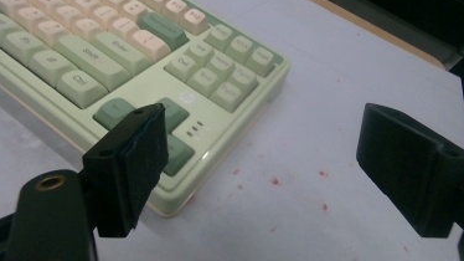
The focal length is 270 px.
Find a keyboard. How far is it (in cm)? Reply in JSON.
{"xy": [99, 46], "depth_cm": 17.9}
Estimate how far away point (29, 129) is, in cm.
15.6
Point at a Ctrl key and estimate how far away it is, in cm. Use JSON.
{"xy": [80, 88], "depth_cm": 15.1}
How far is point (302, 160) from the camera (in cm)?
20.0
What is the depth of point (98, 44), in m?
0.179
